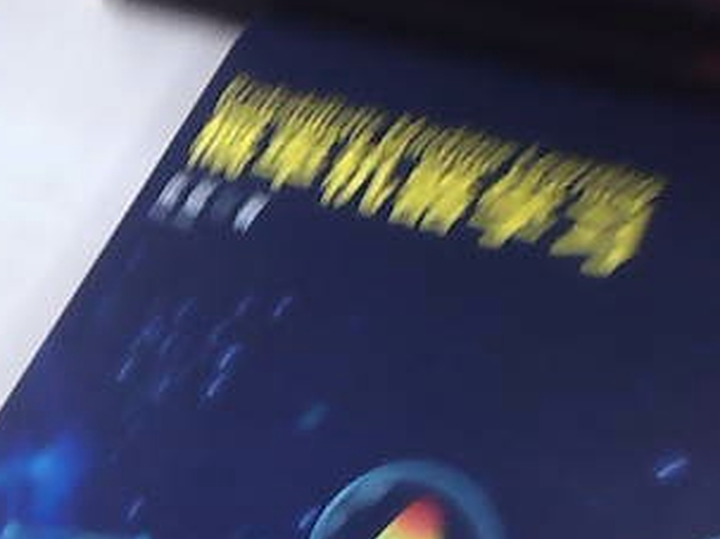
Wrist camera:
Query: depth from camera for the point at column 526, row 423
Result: 28.7 centimeters.
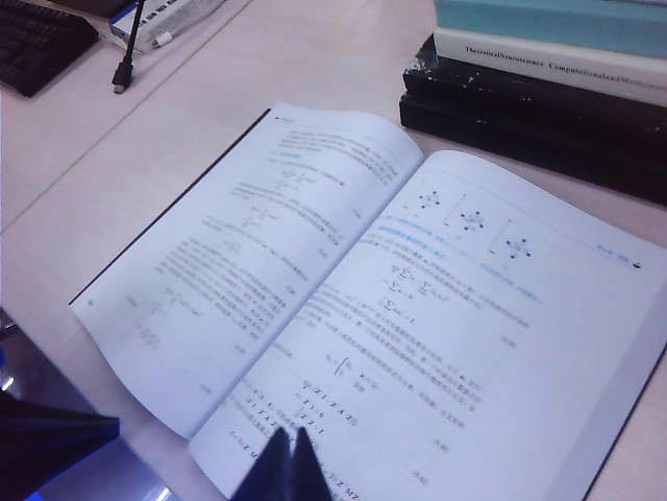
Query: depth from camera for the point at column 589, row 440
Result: 23.8 centimeters.
